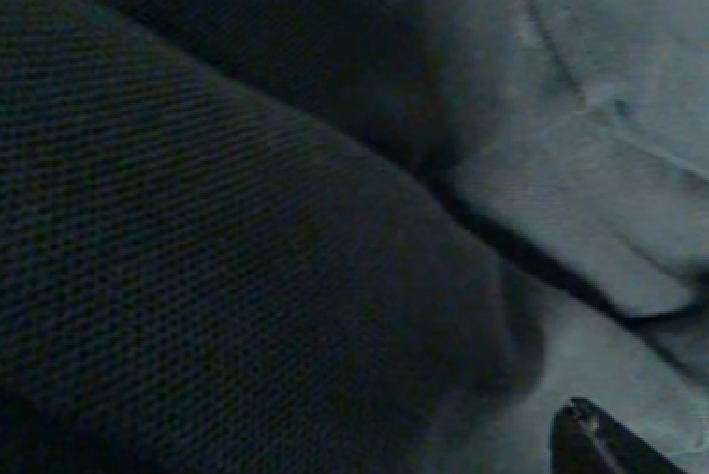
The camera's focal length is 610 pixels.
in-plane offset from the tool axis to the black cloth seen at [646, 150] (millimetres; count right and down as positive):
(65, -19)
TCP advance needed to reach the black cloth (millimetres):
76
